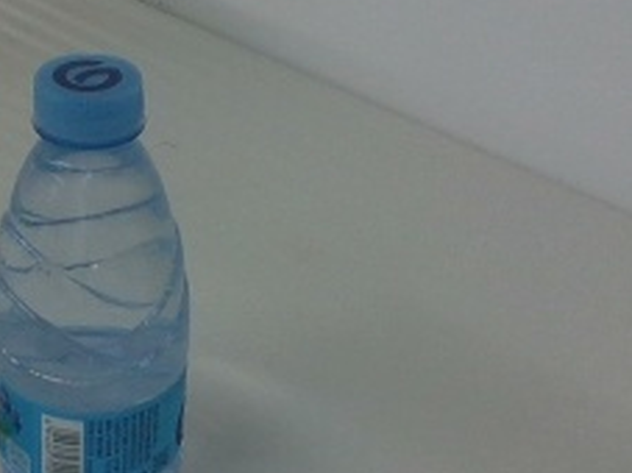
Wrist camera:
The distance between the camera and the surface at (x=527, y=371) comes out to 53.0 centimetres.
The distance between the camera and the surface at (x=513, y=385) comes out to 52.0 centimetres.
The distance between the camera and the surface at (x=54, y=143) comes out to 34.5 centimetres.
The distance between the camera and the surface at (x=199, y=343) comes out to 51.5 centimetres.
The distance between the camera and the surface at (x=527, y=274) comes out to 58.9 centimetres.
The distance between the camera and the surface at (x=547, y=363) comes out to 53.5 centimetres.
